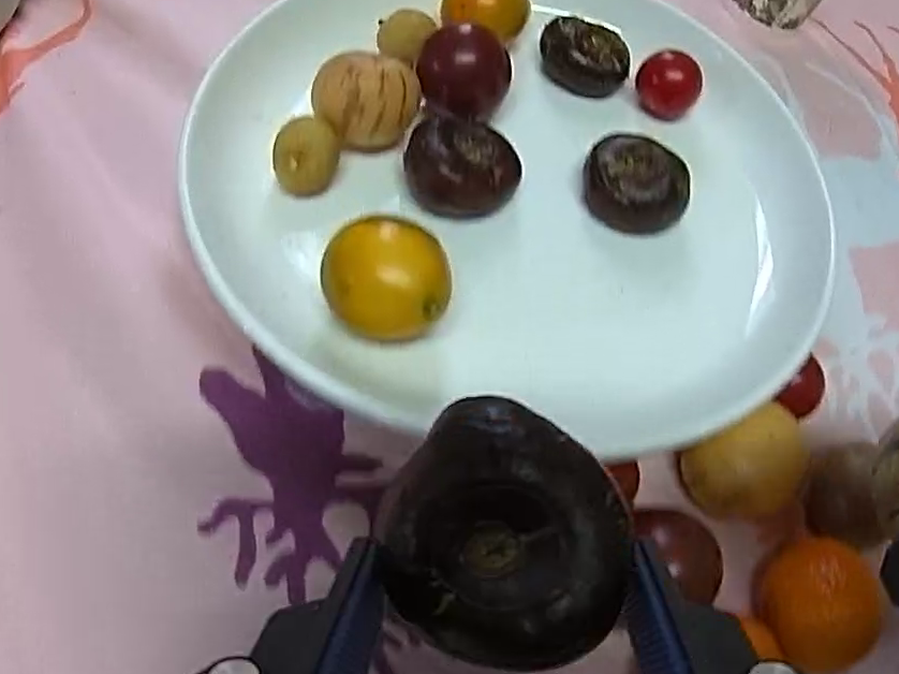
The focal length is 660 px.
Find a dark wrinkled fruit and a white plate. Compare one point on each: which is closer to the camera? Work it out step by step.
Dark wrinkled fruit: at (503, 533), depth ≈ 10.7 cm
White plate: at (640, 345), depth ≈ 23.3 cm
Compare the depths: 10.7 < 23.3
Answer: dark wrinkled fruit
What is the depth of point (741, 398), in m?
0.20
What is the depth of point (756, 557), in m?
0.22
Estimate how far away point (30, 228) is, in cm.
21.0
